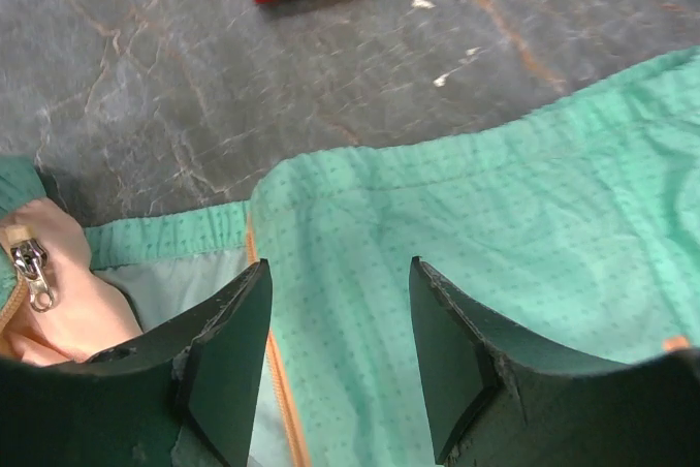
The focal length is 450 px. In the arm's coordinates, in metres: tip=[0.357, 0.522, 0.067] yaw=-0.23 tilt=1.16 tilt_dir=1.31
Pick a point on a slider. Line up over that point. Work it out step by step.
Slider: at (35, 273)
Spot straight below the gripper: (335, 283)
Error right in the image ≈ -0.113 m
Error up in the image ≈ 0.002 m
Image right, in the arm's axes = (cos(yaw), sin(yaw)) = (cos(-0.23), sin(-0.23)) = (0.974, -0.228)
Image up, in the arm's axes = (-sin(yaw), cos(yaw)) = (0.228, 0.974)
Move = error right × image right + error up × image up = -0.113 × (0.974, -0.228) + 0.002 × (0.228, 0.974) = (-0.110, 0.028) m
Goal = tip + move = (0.357, 0.522) + (-0.110, 0.028) = (0.247, 0.550) m
Distance to move = √((-0.110)² + 0.028²) = 0.114 m
Lined up before the move (within 0.02 m)? 0.114 ≥ 0.02, so no
